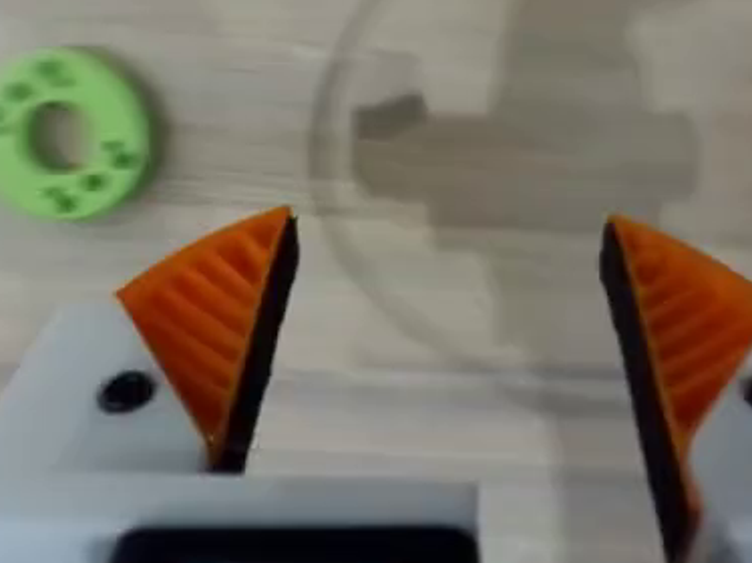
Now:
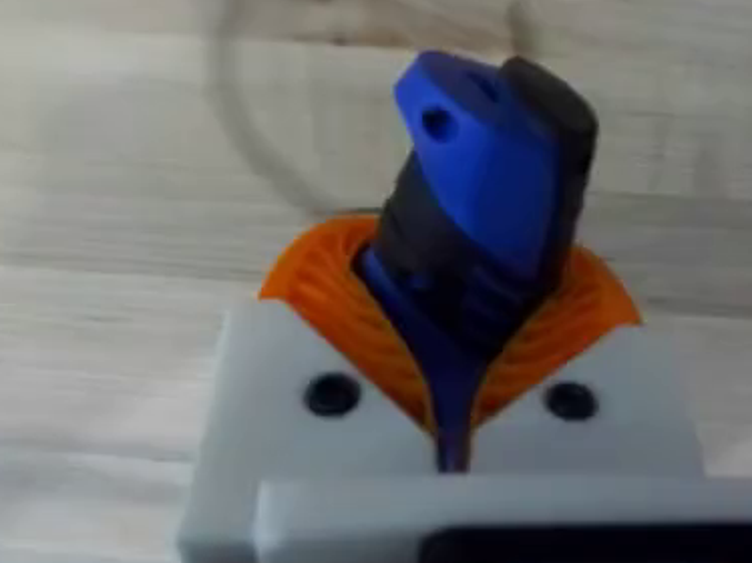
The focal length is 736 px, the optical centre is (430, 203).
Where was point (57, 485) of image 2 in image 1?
[497, 410]
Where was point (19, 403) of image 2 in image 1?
[485, 341]
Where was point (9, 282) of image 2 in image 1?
[505, 246]
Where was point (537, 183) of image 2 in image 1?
moved
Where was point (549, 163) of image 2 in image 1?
moved
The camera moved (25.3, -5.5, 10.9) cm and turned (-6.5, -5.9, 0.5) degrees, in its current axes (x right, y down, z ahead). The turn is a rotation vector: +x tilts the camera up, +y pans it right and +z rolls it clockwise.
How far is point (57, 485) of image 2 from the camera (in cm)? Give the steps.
Same point in image 1: (497, 410)
Lens distortion: small
Without the rotation = (497, 410) rotated by (6.5, 5.9, -0.5) degrees = (573, 324)
Parallax in x = 573 − 57 = 516 px
Pixels from centre = 573 − 430 = 143 px
Depth = (focal length × move right − pixels from centre × move ahead) / parallax = (736 × 25.3 − 143 × 10.9) / 516 = (18620.8 − 1558.7) / 516 = 17062.1 / 516 = 33.1 cm
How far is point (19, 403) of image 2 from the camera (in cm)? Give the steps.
Same point in image 1: (485, 341)
Lens distortion: small
Without the rotation = (485, 341) rotated by (6.5, 5.9, -0.5) degrees = (562, 256)
Parallax in x = 562 − 19 = 543 px
Pixels from centre = 562 − 430 = 132 px
Depth = (focal length × move right − pixels from centre × move ahead) / parallax = (736 × 25.3 − 132 × 10.9) / 543 = (18620.8 − 1438.8) / 543 = 17182 / 543 = 31.6 cm
